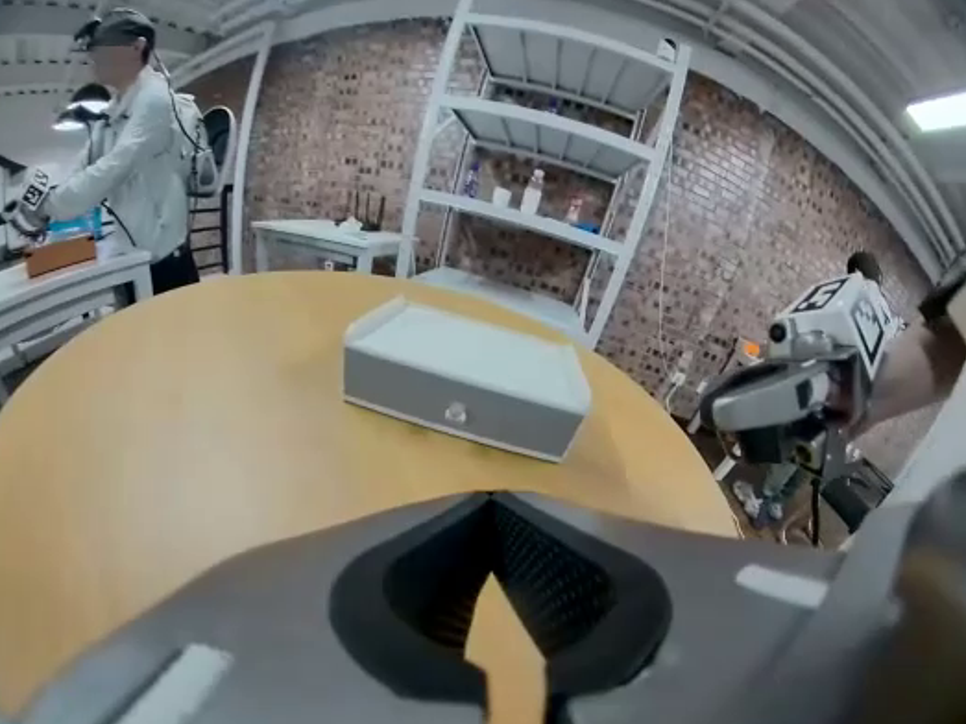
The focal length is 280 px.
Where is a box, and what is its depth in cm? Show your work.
Pixel: (464, 377)
Edges: (344, 344), (588, 412)
Apparent span = sqrt((588 - 344)^2 + (412 - 344)^2) = 253 px
True span ≈ 24.7 cm
Depth = focal length * true span / apparent span = 280 * 24.7 / 253 = 27.3 cm
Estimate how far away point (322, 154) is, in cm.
205.6
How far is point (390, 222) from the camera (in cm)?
213.3
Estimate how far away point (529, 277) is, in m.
1.828
